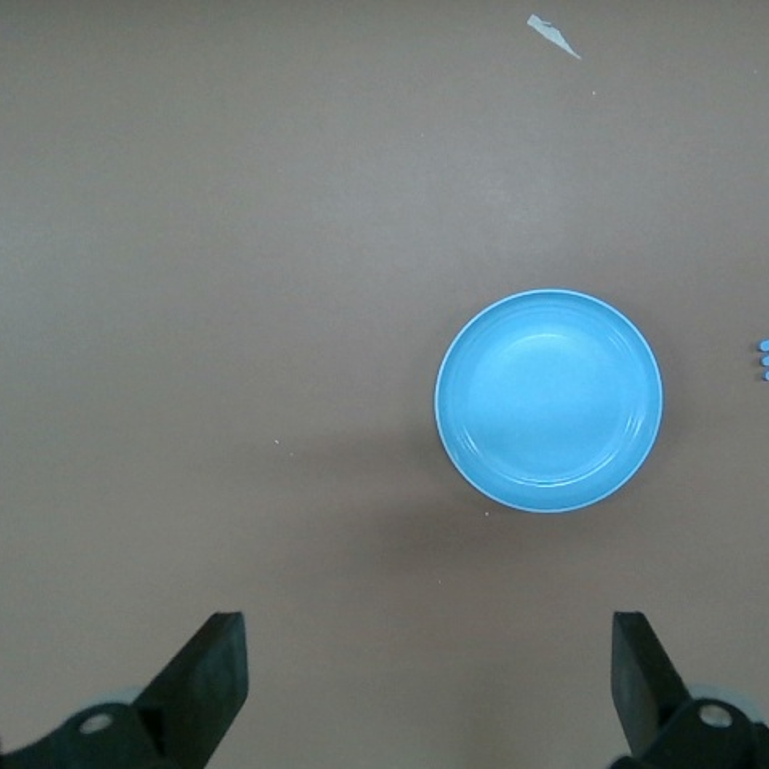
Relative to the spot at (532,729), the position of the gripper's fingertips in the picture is higher.
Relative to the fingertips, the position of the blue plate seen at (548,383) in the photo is higher.
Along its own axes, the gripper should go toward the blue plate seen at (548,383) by 8.0 centimetres right and 3.5 centimetres up.
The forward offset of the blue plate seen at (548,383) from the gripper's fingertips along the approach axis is 39.7 centimetres.
